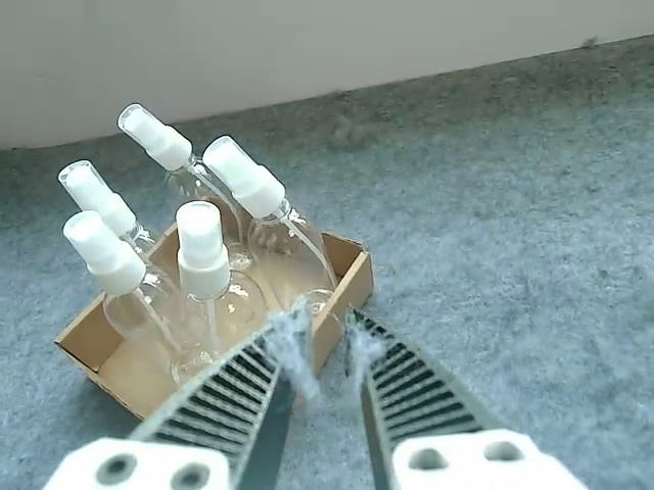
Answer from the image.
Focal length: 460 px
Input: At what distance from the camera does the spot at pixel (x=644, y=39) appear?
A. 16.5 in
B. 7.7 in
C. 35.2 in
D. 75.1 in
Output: A. 16.5 in
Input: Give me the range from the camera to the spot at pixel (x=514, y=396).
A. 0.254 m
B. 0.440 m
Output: A. 0.254 m
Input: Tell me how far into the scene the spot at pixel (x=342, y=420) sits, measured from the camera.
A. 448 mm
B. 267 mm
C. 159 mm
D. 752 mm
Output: B. 267 mm
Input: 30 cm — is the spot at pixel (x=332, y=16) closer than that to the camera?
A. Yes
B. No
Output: B. No
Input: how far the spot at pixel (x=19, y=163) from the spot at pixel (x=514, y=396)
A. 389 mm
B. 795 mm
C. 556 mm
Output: C. 556 mm
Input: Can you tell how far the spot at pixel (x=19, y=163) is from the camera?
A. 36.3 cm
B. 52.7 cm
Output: B. 52.7 cm
